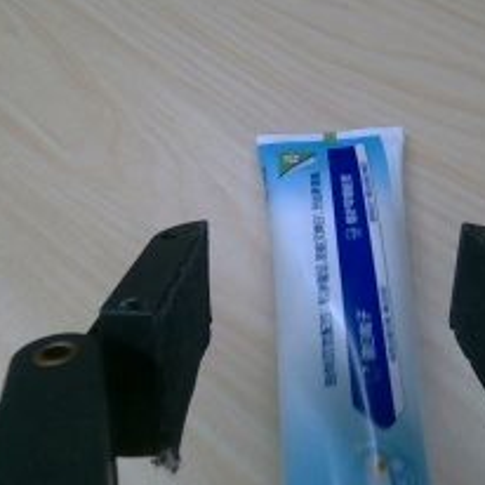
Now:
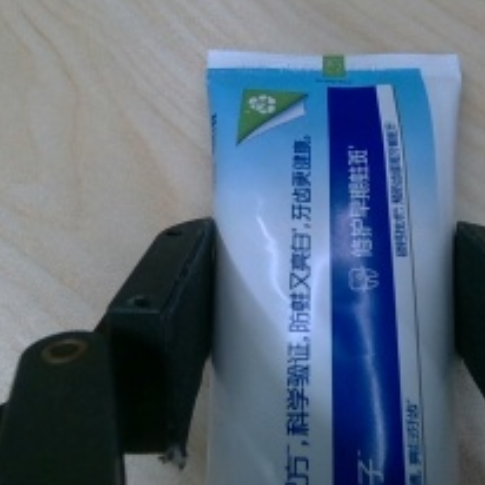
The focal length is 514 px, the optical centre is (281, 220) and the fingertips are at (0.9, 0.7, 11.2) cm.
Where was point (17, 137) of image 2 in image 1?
[148, 192]
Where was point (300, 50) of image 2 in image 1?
[309, 131]
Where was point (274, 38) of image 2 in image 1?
[294, 128]
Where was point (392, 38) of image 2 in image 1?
[363, 122]
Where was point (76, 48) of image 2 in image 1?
[179, 142]
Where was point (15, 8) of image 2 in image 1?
[141, 123]
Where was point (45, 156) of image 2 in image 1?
[166, 201]
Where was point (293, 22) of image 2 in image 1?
[304, 118]
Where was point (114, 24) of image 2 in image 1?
[200, 128]
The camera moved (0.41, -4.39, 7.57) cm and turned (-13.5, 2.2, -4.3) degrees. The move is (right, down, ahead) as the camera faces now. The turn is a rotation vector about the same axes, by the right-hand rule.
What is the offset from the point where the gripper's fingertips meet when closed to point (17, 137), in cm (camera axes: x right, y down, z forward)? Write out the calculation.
In image 1: (148, 192)
Lens distortion: small
Without the rotation = (148, 192) rotated by (13.5, -2.2, 4.3) degrees = (128, 54)
Shift in x = 128 - 17 = 111 px
Pixels from centre = 128 - 281 = -153 px
Depth = (focal length × move right - pixels from centre × move ahead) / shift = (514 × 0.41 - (-153) × 7.57) / 111 = (210.74 - (-1158.21)) / 111 = 1368.95 / 111 = 12.3 cm
Right of the camera = (x - centre x) × depth / focal length = (17 - 281) × 12.3 / 514 = -6.3 cm
Down from the camera = (y - centre y) × depth / focal length = (137 - 220) × 12.3 / 514 = -2.0 cm
From the fingertips = (right, down, depth) - fingertips = (-6.3, -2.0, 12.3) - (0.9, 0.7, 11.2) = (-7.2, -2.7, 1.1) cm
Would the fingertips close on that exact spot? no
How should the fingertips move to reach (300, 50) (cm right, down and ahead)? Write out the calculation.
In image 1: (309, 131)
Lens distortion: small
Without the rotation = (309, 131) rotated by (13.5, -2.2, 4.3) degrees = (302, 1)
Shift in y = 1 - 50 = -49 px
Pixels from centre = 1 - 220 = -219 px
Depth = (focal length × move down - pixels from centre × move ahead) / shift = (514 × (-4.39) - (-219) × 7.57) / (-49) = (-2256.46 - (-1657.83)) / (-49) = -598.63 / (-49) = 12.2 cm
Right of the camera = (x - centre x) × depth / focal length = (300 - 281) × 12.2 / 514 = 0.5 cm
Down from the camera = (y - centre y) × depth / focal length = (50 - 220) × 12.2 / 514 = -4.0 cm
From the fingertips = (right, down, depth) - fingertips = (0.5, -4.0, 12.2) - (0.9, 0.7, 11.2) = (-0.4, -4.7, 1.0) cm
Would the fingertips close on that exact spot? no
